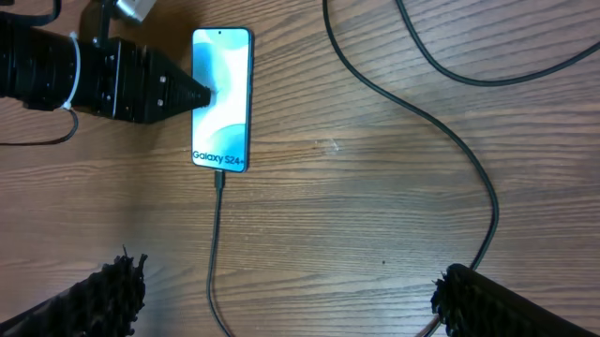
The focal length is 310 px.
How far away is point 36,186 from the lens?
49.3 centimetres

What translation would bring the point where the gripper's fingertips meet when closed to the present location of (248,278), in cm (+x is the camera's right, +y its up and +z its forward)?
(-6.1, -10.6, 29.0)

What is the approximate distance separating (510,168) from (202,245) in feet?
1.169

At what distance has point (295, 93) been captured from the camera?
1.051 feet

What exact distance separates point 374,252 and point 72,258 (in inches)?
19.18

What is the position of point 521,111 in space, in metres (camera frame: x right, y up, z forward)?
(0.191, 0.047, 0.257)

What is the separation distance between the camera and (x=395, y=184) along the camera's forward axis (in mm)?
304

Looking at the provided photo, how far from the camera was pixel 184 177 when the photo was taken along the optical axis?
1.277ft

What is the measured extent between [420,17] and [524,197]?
185mm

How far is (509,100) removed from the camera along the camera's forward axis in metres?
0.259

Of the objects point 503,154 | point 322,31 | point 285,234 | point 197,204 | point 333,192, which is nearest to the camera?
point 503,154

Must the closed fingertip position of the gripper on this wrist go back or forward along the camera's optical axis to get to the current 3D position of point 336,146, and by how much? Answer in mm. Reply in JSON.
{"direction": "forward", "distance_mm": 222}

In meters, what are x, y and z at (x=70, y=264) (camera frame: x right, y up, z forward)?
(-0.376, -0.162, 0.500)

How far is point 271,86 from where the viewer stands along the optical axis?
0.328m

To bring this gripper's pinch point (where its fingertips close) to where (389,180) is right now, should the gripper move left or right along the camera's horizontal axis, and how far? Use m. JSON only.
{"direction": "right", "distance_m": 0.092}

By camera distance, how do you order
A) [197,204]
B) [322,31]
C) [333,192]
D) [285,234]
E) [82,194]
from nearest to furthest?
[322,31] → [333,192] → [285,234] → [197,204] → [82,194]

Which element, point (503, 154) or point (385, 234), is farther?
point (385, 234)

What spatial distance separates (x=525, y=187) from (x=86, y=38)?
403mm

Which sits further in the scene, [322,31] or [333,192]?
[333,192]

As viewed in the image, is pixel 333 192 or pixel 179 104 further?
pixel 333 192

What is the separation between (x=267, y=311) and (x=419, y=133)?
28.1cm

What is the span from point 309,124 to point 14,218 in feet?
1.855

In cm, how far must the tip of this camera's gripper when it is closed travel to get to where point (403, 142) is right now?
23.1

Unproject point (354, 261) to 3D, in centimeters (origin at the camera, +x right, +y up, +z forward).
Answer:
(6.3, -10.4, 33.3)

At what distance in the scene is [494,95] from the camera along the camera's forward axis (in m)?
0.261

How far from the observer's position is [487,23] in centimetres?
25.4

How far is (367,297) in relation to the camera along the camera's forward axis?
335 mm
